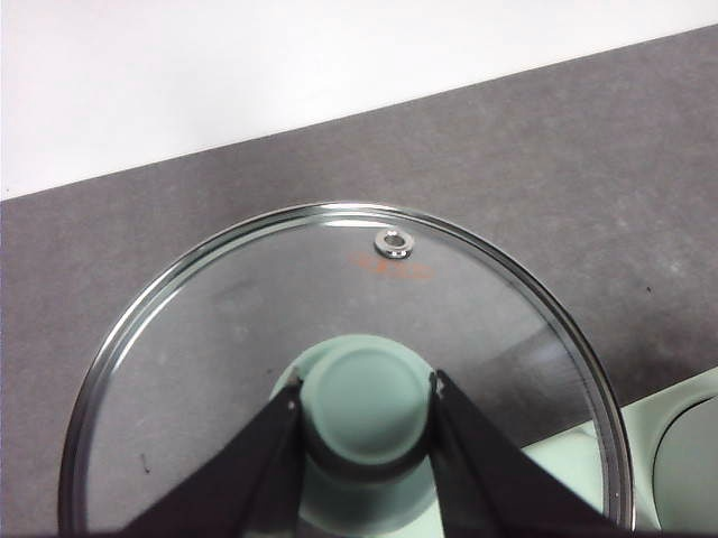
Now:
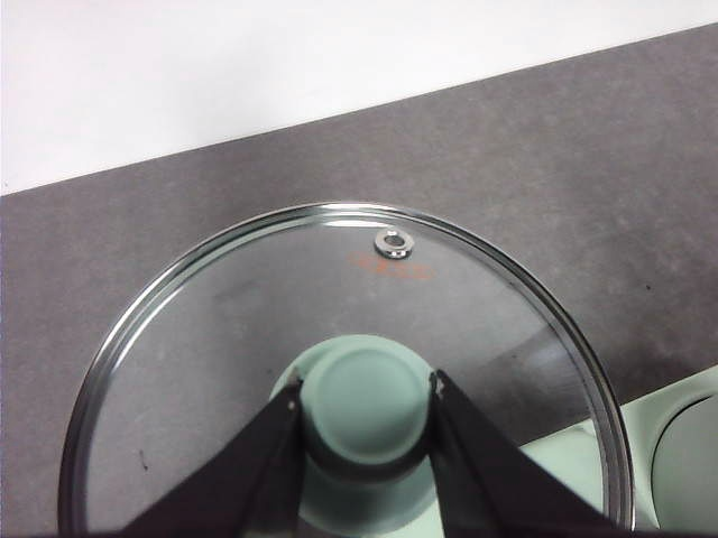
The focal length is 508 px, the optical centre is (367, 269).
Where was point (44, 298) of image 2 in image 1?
[45, 302]
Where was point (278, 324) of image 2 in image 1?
[277, 327]
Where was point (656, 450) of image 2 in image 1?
[657, 451]
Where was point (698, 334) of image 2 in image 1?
[699, 336]
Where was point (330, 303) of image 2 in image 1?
[329, 306]
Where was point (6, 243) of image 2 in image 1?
[7, 248]
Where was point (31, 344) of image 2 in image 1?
[32, 348]
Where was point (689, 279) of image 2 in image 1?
[689, 281]
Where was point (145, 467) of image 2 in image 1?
[146, 471]
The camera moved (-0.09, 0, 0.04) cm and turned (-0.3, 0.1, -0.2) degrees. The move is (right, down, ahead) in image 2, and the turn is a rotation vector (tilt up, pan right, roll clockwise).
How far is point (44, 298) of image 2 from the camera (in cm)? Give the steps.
In image 1: (45, 302)
Lens distortion: small
Corrected for the turn = (45, 302) rotated by (0.3, -0.1, 0.2) degrees = (44, 298)
Disparity in x = 44 - 44 = 0 px, too small to triangulate
Estimated depth ≈ 43.2 cm
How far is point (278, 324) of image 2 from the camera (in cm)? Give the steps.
In image 1: (277, 327)
Lens distortion: small
Corrected for the turn = (277, 327) rotated by (0.3, -0.1, 0.2) degrees = (276, 324)
Disparity in x = 276 - 278 = -2 px, too small to triangulate
Estimated depth ≈ 18.0 cm
